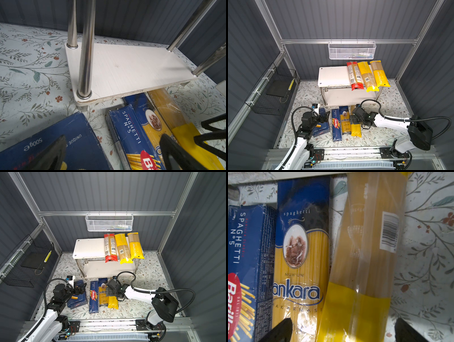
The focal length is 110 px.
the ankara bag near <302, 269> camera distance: 14 cm
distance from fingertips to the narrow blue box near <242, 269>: 15 cm
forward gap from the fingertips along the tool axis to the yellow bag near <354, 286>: 3 cm
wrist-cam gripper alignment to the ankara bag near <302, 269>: 5 cm to the left; 2 cm up
